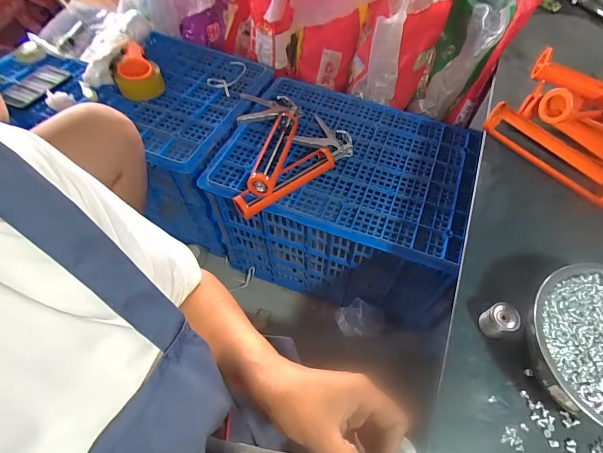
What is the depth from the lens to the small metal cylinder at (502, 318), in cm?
40.3
